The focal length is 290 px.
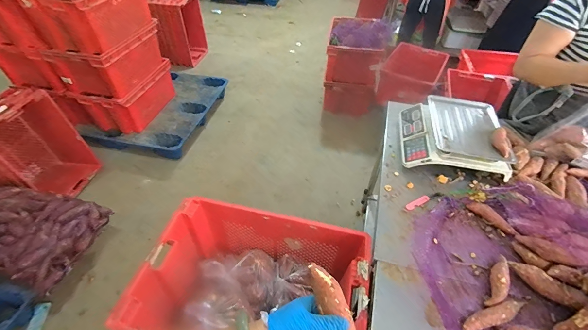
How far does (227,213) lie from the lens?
950mm

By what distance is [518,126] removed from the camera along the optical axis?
3.782ft

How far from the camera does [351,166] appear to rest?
202.5 centimetres

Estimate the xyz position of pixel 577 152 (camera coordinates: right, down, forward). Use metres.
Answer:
(0.906, -0.041, 0.929)

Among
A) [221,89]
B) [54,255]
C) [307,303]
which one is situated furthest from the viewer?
[221,89]

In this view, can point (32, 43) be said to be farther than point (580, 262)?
Yes

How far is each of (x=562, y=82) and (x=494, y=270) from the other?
0.723 m

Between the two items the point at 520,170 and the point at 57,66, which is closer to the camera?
the point at 520,170

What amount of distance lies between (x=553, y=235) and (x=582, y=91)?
1.883 feet

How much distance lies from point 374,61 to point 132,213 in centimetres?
199.0

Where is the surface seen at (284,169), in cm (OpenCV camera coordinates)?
(-7.1, 2.9, 205.4)

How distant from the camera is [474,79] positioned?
7.052ft

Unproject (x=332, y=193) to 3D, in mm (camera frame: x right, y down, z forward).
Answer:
(248, 185, 1887)

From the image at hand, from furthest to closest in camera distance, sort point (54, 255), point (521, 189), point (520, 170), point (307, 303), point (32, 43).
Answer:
point (32, 43) > point (54, 255) > point (520, 170) > point (521, 189) > point (307, 303)

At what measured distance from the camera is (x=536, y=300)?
0.694 m

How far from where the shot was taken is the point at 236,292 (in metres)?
0.916

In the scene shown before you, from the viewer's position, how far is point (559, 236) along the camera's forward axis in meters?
0.758

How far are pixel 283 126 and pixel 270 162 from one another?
17.23 inches

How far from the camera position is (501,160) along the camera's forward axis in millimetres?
913

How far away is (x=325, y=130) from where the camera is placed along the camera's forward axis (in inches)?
92.48

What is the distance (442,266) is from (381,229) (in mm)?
177

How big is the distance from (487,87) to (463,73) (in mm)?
206

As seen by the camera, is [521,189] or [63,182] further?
[63,182]
